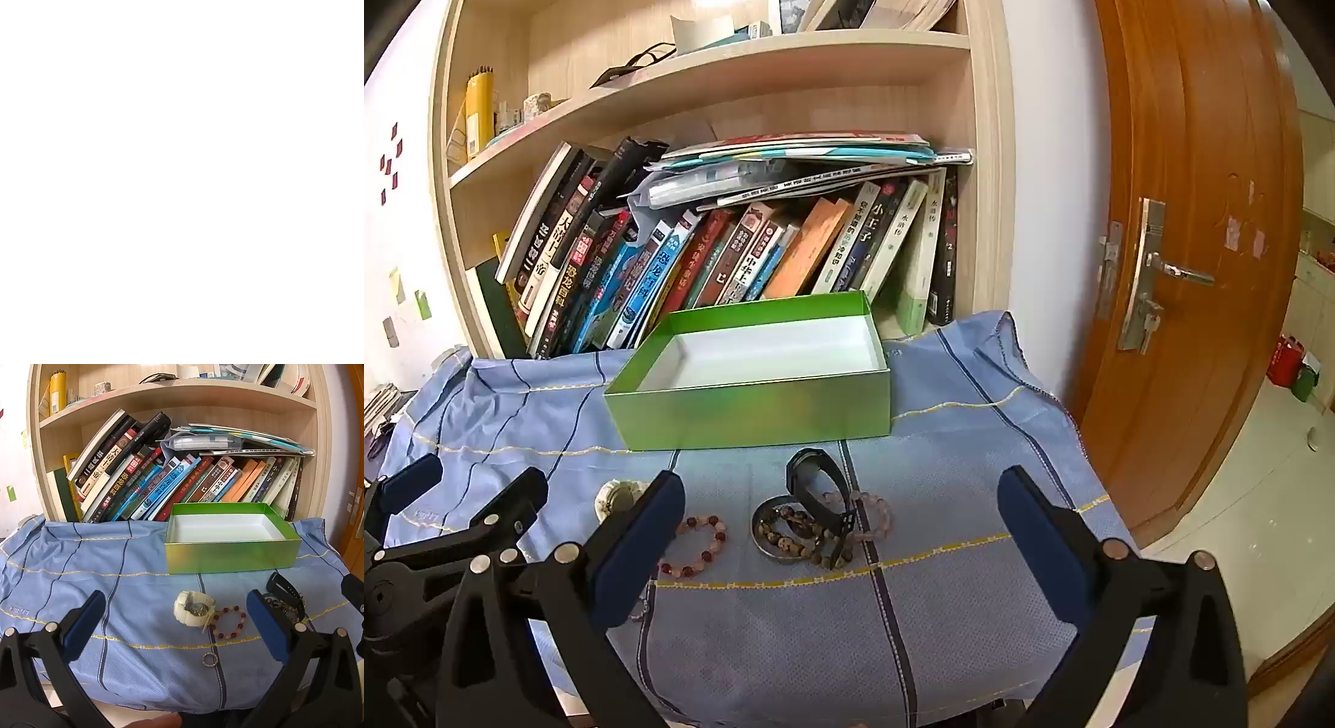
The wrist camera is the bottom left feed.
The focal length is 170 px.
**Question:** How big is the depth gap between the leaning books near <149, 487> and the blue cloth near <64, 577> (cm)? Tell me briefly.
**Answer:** About 11.8 cm.

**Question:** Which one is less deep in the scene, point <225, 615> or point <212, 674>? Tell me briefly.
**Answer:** Should be point <212, 674>.

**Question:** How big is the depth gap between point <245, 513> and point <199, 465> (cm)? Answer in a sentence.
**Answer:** Point <245, 513> is 6.8 cm farther back.

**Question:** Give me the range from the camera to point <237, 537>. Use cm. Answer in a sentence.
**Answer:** That's 44.1 cm.

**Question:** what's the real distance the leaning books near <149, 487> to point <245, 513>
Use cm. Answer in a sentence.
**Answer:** It's about 28.5 cm.

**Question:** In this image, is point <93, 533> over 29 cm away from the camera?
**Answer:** Yes.

